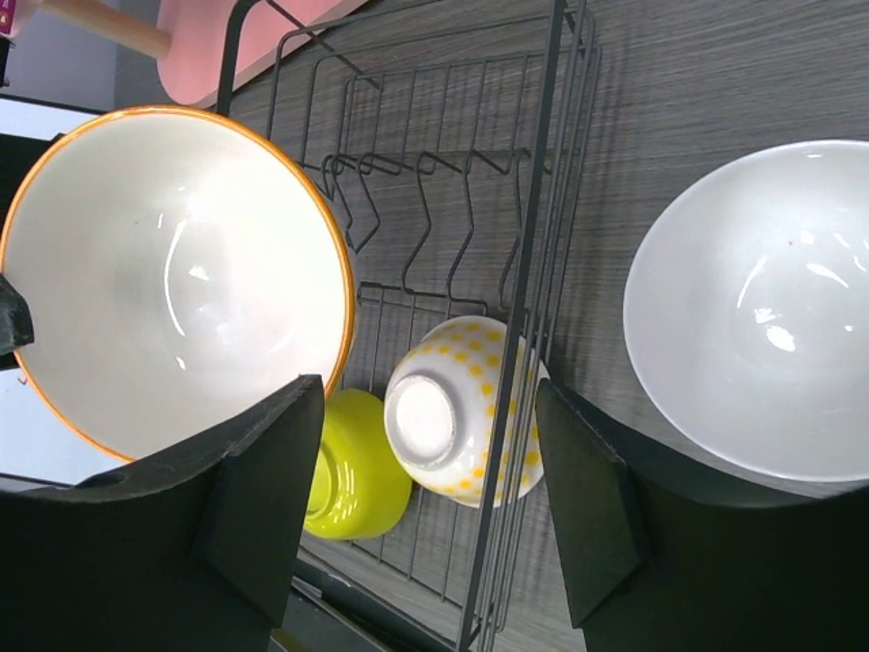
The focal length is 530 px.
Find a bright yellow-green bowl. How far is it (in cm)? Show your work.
Position in the image: (360, 488)
Endpoints: (352, 537), (377, 399)
Span in pixels = sqrt((377 - 352)^2 + (537 - 399)^2) = 140 px
Actual span ≈ 9.5 cm
Distance = focal length * actual span / span in pixels = 530 * 9.5 / 140 = 36.0 cm
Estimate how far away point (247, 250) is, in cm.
17.7
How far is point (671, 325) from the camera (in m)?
0.22
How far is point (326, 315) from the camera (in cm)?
16.3
